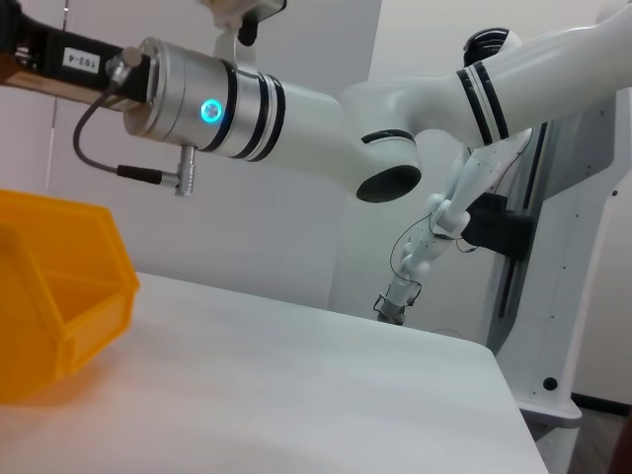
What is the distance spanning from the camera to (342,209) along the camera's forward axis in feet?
2.571

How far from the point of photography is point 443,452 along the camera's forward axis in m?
0.430

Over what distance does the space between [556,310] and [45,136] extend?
162.6cm

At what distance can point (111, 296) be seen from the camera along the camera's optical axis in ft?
1.479

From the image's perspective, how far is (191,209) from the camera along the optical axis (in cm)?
80.3

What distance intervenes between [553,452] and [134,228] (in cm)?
161.9

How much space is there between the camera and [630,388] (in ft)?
9.053

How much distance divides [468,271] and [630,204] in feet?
2.960

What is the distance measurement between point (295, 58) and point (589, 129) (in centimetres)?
136.5

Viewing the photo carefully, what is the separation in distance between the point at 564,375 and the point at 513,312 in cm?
26.3

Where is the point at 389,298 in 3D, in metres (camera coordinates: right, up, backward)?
(0.261, -0.193, -1.957)

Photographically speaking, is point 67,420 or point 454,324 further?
point 454,324

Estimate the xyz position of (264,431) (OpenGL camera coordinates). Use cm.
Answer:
(-3.1, -13.2, -41.7)

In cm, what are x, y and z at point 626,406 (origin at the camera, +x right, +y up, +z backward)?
(146.2, -77.0, -280.0)

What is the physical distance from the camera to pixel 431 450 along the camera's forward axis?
43.0cm

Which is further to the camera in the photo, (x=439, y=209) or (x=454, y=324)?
(x=454, y=324)

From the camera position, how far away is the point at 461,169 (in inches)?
76.87

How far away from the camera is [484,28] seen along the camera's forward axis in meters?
2.384

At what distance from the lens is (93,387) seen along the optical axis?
43.9 cm

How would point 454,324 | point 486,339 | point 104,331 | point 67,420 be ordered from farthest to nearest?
point 454,324 > point 486,339 > point 104,331 > point 67,420

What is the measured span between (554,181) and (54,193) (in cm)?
151.0

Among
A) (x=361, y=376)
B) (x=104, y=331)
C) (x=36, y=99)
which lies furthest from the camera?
(x=36, y=99)
